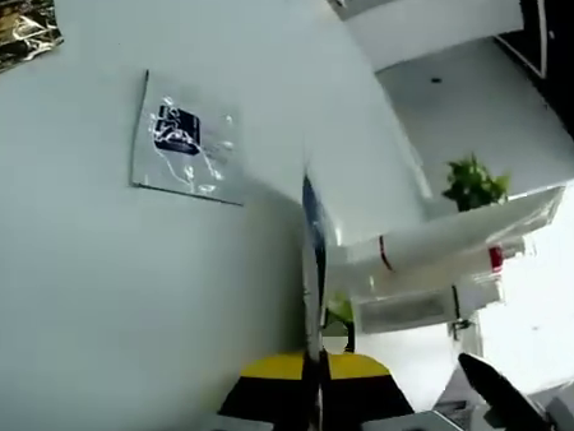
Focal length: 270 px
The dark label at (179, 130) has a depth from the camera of 0.12 m.
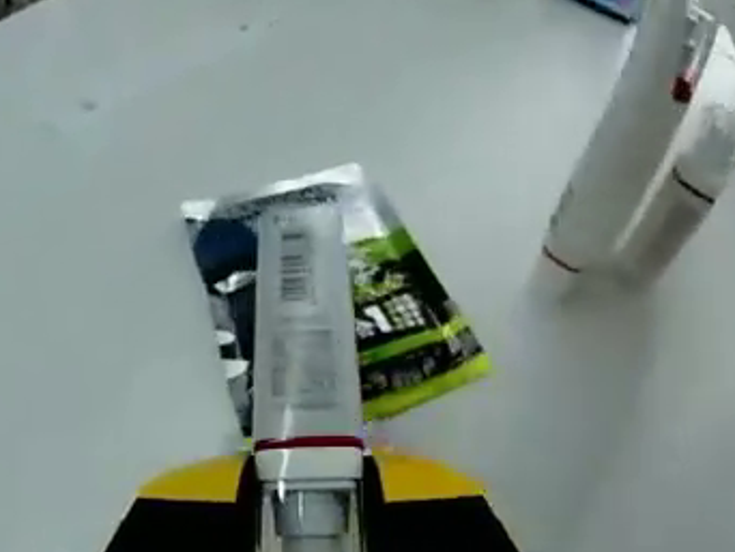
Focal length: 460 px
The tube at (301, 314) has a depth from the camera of 0.13 m.
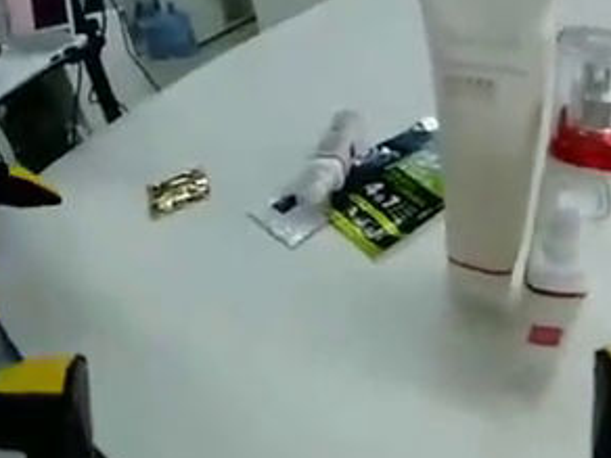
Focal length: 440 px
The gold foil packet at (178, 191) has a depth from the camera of 0.42 m.
